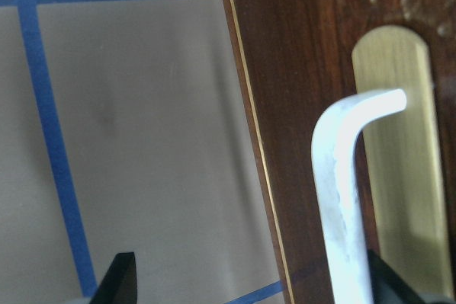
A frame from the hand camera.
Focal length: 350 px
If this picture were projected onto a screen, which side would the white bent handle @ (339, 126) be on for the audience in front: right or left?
Right.
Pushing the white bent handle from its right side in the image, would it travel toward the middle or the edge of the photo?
The middle.
